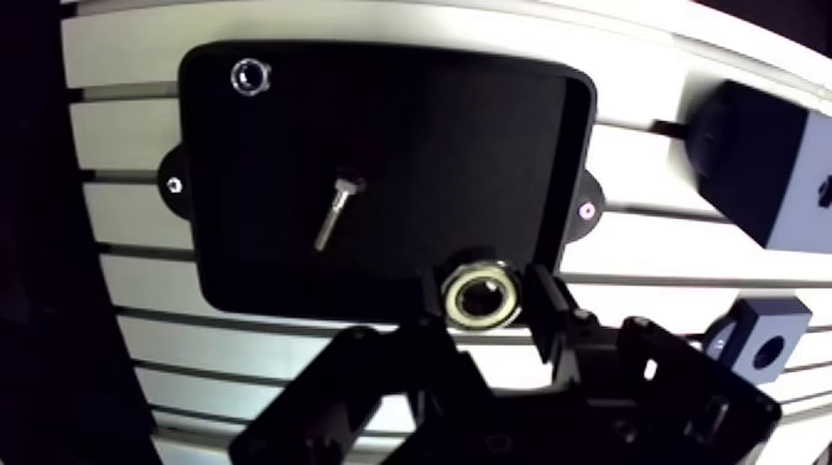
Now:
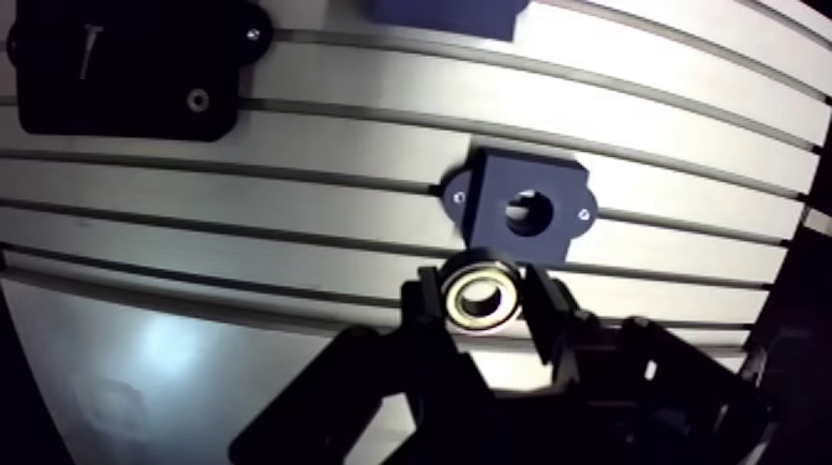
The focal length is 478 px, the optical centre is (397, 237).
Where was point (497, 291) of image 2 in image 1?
moved
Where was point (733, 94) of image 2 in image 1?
out of view
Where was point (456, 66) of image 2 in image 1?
hidden
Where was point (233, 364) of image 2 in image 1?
out of view
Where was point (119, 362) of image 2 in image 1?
out of view
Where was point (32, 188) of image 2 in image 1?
[210, 358]
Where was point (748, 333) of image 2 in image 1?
out of view
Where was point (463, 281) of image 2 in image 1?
moved
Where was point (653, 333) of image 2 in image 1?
on the gripper
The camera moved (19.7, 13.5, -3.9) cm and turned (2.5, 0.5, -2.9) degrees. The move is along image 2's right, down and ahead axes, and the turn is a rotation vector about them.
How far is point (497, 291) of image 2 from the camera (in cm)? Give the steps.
Same point in image 1: it moved, so can't triangulate
Depth ≈ 18.2 cm
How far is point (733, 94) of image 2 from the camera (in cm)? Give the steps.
Same point in image 1: out of view, so can't triangulate
Depth ≈ 29.9 cm
